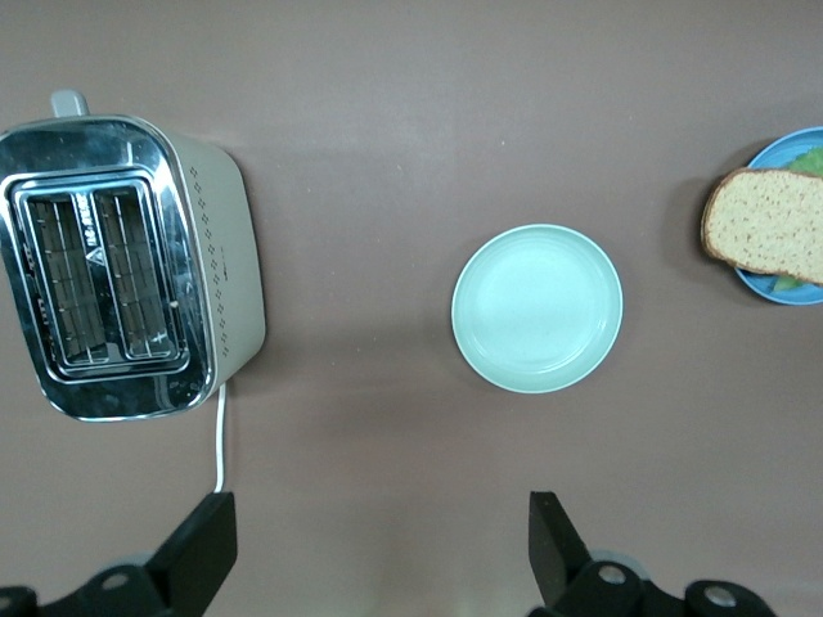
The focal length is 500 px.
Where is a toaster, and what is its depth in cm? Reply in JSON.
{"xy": [130, 251], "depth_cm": 41.5}
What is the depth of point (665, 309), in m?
0.60
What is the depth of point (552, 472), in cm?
63.8
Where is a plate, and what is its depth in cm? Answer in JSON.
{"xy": [538, 295], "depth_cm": 58.9}
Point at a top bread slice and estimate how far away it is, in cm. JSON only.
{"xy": [764, 212], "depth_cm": 54.1}
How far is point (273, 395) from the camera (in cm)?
61.2
